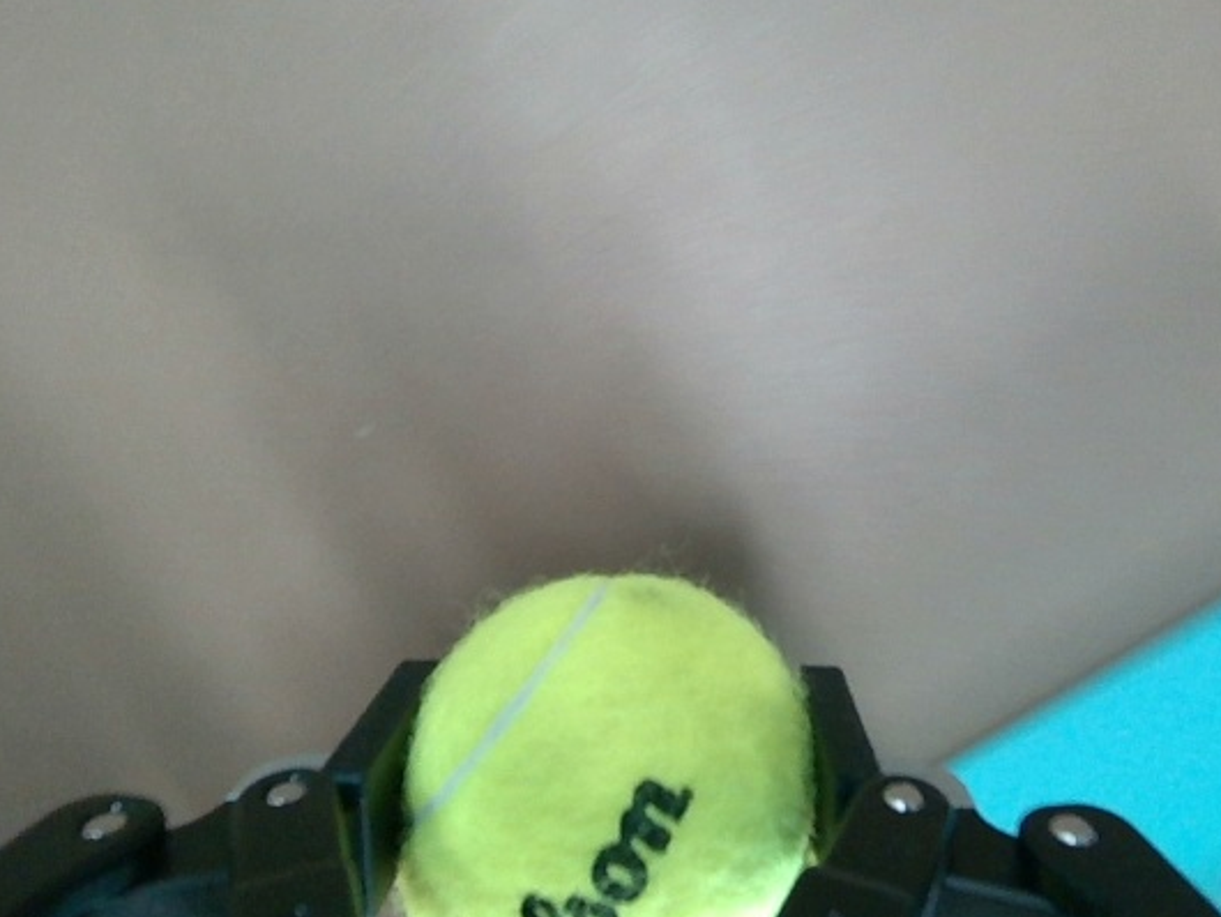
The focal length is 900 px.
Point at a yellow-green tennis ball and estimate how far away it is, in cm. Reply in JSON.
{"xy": [611, 772], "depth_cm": 12.4}
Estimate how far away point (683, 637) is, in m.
0.141
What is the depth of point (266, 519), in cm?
24.1
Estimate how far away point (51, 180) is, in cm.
23.1
